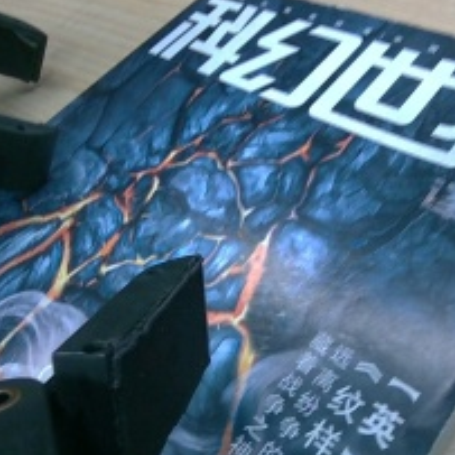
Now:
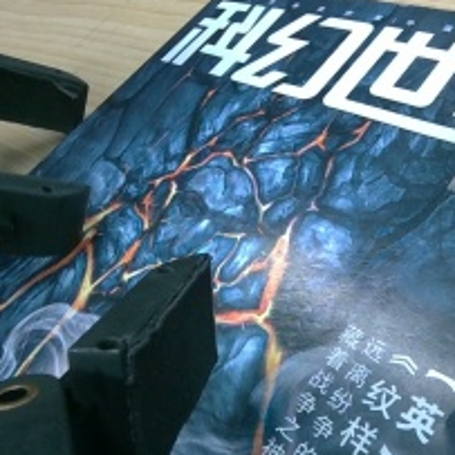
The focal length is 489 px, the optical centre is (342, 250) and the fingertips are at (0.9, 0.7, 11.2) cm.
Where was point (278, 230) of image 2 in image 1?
[258, 236]
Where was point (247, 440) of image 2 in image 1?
[217, 437]
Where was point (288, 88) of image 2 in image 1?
[275, 94]
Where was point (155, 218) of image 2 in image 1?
[136, 212]
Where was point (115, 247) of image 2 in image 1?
[93, 238]
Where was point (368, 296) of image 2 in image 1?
[340, 305]
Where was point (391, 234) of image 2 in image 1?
[365, 246]
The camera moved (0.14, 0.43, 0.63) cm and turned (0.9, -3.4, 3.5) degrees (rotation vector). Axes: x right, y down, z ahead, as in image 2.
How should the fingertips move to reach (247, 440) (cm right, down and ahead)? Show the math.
Match in image 1: (217, 437)
Lens distortion: small
With the camera's turn undone = (217, 437) rotated by (-0.9, 3.4, -3.5) degrees = (259, 450)
Disparity in x = 259 - 247 = 12 px
Pixels from centre = 259 - 342 = -83 px
Depth = (focal length * move right - pixels from centre * move ahead) / disparity = (489 * 0.14 - (-83) * 0.63) / 12 = (68.46 - (-52.29)) / 12 = 120.75 / 12 = 10.1 cm
Right of the camera = (x - centre x) * depth / focal length = (247 - 342) * 10.1 / 489 = -2.0 cm
Down from the camera = (y - centre y) * depth / focal length = (440 - 250) * 10.1 / 489 = 3.9 cm
From the fingertips = (right, down, depth) - fingertips = (-2.0, 3.9, 10.1) - (0.9, 0.7, 11.2) = (-2.9, 3.2, -1.1) cm
Between the fingers? no
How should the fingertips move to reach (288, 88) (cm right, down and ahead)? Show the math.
Match in image 1: (275, 94)
Lens distortion: small
With the camera's turn undone = (275, 94) rotated by (-0.9, 3.4, -3.5) degrees = (296, 107)
Disparity in y = 107 - 88 = 19 px
Pixels from centre = 107 - 250 = -143 px
Depth = (focal length * move down - pixels from centre * move ahead) / disparity = (489 * 0.43 - (-143) * 0.63) / 19 = (210.27 - (-90.09)) / 19 = 300.36 / 19 = 15.8 cm
Right of the camera = (x - centre x) * depth / focal length = (288 - 342) * 15.8 / 489 = -1.7 cm
Down from the camera = (y - centre y) * depth / focal length = (88 - 250) * 15.8 / 489 = -5.2 cm
From the fingertips = (right, down, depth) - fingertips = (-1.7, -5.2, 15.8) - (0.9, 0.7, 11.2) = (-2.6, -5.9, 4.6) cm
Between the fingers? no
